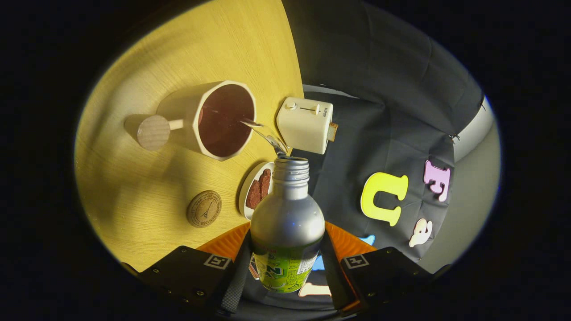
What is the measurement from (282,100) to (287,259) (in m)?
0.473

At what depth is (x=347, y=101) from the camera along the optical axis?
2.747 ft

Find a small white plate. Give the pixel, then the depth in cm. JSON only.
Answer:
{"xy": [242, 200], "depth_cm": 32.8}

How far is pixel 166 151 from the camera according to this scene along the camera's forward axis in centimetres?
14.8

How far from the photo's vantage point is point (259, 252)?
100 millimetres

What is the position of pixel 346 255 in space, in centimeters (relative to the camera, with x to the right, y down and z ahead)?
(3.9, 7.0, 7.6)

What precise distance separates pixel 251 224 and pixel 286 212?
0.036 meters

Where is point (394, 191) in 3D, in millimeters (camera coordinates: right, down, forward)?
(582, 159, 646)

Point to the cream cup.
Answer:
(214, 118)

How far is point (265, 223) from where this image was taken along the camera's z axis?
0.096 metres

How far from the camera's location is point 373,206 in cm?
63.9

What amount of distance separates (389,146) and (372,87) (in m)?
0.434

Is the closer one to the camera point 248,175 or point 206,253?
point 206,253

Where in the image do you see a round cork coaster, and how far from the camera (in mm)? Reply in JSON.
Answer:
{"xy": [203, 208], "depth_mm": 231}

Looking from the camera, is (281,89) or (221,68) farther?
(281,89)

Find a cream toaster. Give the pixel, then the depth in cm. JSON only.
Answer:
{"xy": [305, 125], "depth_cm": 39.5}

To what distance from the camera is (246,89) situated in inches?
4.64

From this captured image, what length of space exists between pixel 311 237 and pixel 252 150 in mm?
304

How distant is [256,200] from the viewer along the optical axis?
379 millimetres

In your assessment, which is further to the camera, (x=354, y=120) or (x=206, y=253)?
(x=354, y=120)

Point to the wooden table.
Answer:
[147, 187]

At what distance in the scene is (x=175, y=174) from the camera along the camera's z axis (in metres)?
0.170

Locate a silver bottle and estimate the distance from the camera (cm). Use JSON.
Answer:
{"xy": [287, 214], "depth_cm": 9.6}
